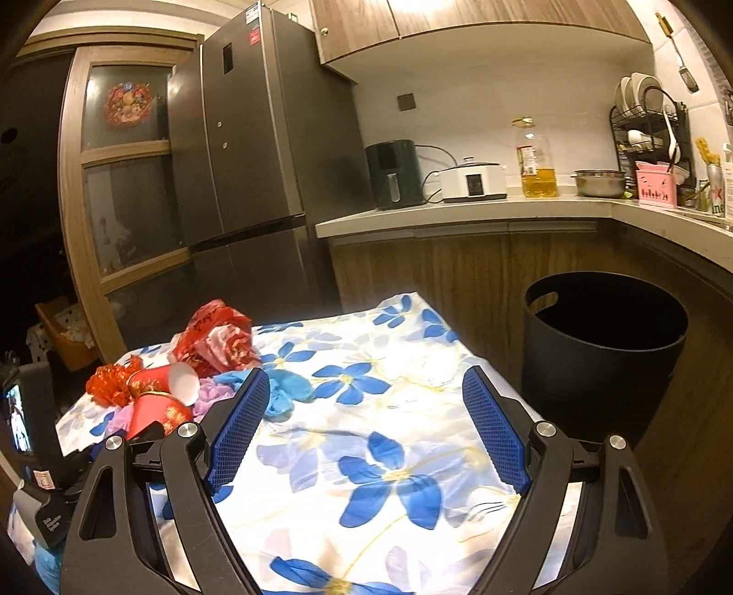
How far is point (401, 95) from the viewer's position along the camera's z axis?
116.7 centimetres

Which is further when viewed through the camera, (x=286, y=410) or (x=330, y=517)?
(x=286, y=410)

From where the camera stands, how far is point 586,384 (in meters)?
0.187

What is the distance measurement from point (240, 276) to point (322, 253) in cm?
36.2

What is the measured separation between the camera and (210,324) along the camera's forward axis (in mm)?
351

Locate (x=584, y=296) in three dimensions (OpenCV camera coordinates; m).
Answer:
(0.331, -0.005, 0.332)

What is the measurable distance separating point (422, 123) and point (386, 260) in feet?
2.653

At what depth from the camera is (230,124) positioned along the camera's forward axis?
82.4 cm

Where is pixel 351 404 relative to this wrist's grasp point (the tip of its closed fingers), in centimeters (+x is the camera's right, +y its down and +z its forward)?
(-1.5, 7.4, 15.5)

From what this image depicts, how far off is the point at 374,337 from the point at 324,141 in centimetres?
92.1

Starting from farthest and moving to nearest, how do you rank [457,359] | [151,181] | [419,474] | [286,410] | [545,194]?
[151,181]
[545,194]
[457,359]
[286,410]
[419,474]

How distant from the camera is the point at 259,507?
17.3 centimetres

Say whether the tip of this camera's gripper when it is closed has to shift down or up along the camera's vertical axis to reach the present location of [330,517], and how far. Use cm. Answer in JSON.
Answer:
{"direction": "down", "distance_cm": 12.7}

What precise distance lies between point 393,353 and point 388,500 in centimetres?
23.9

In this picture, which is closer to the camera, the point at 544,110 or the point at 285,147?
the point at 285,147

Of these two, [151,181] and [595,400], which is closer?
[595,400]

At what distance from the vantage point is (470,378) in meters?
0.108

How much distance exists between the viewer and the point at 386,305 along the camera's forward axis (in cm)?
61.4

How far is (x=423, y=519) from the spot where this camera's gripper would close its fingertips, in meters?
0.128

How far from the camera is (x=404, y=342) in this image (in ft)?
1.400

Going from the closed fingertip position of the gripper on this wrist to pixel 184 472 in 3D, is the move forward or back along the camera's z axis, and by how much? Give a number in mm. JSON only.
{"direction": "back", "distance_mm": 77}

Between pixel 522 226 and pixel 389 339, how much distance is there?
57.8cm

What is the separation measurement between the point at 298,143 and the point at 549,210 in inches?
33.40

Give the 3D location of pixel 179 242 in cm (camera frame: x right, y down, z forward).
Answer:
(-97.8, -30.4, 124.7)

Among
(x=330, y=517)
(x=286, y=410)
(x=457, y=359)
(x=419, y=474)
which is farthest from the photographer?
(x=457, y=359)

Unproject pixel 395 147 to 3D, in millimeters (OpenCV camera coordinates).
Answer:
(136, -664, 1101)

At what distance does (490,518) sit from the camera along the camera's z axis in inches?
5.43
